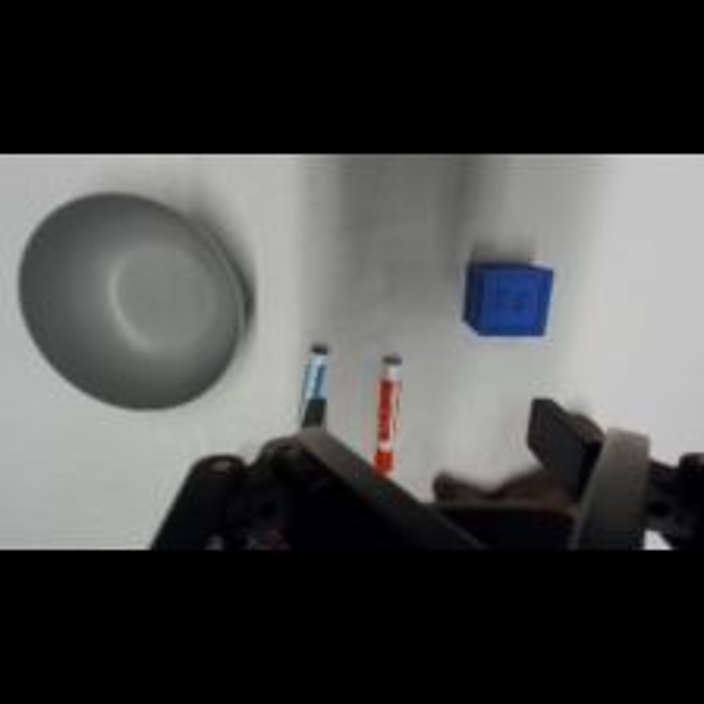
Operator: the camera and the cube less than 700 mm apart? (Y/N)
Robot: Y
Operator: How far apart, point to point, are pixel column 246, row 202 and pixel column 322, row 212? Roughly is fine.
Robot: about 66 mm
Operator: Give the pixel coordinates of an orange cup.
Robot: The camera can't see the orange cup from here.
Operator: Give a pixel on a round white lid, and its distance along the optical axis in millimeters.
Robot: No round white lid in view, so I can't say.
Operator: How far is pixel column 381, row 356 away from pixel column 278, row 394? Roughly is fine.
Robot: about 111 mm
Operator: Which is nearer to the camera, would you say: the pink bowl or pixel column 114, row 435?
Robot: I'd need a view that shows the pink bowl, and this one doesn't.
